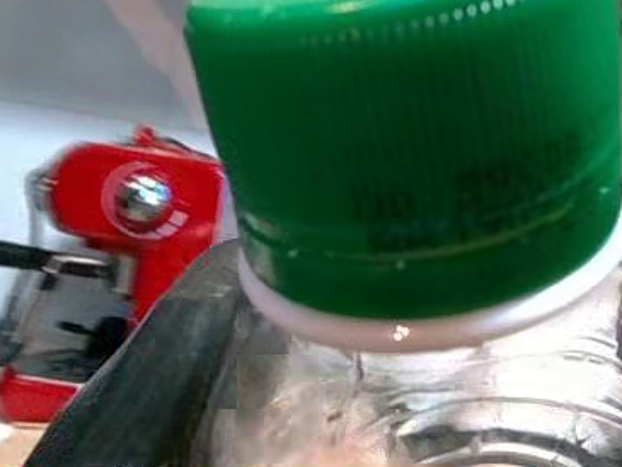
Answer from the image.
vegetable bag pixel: Can't see any vegetable bag
